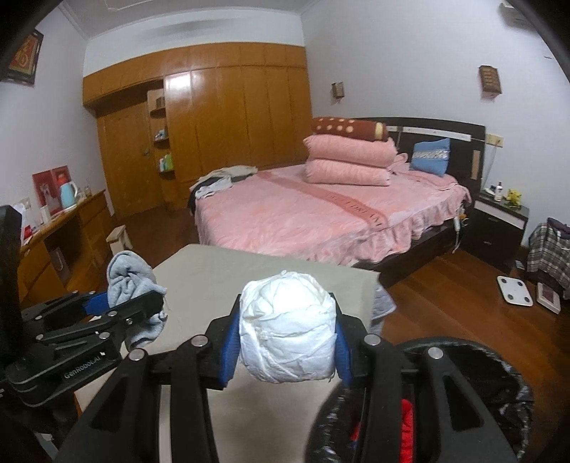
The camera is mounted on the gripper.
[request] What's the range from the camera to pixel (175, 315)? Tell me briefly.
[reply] Roughly 0.40 m.
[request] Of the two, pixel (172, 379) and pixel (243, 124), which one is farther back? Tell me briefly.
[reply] It's pixel (243, 124).
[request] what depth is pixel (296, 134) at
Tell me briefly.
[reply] It's about 3.34 m away.
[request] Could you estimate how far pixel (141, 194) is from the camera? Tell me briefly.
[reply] Estimated at 3.05 m.
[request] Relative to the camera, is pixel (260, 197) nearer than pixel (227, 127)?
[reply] Yep
